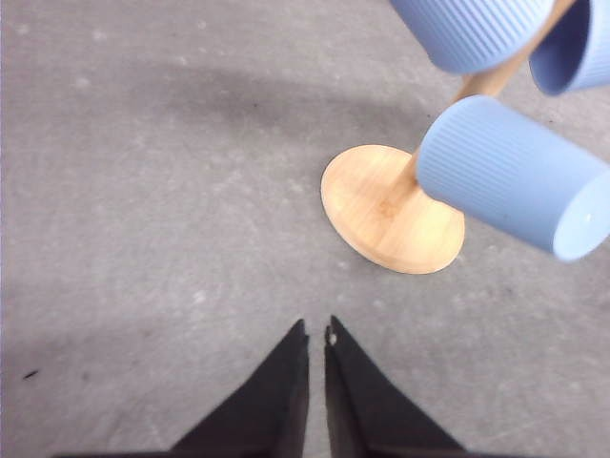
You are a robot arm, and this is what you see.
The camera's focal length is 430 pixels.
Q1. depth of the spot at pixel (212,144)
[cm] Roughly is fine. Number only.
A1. 41

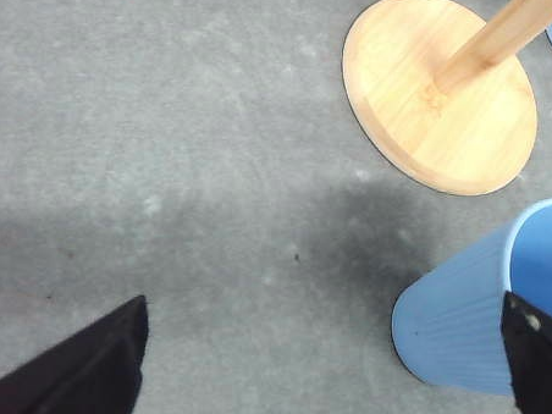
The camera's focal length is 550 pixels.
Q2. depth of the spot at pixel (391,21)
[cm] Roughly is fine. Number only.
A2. 37

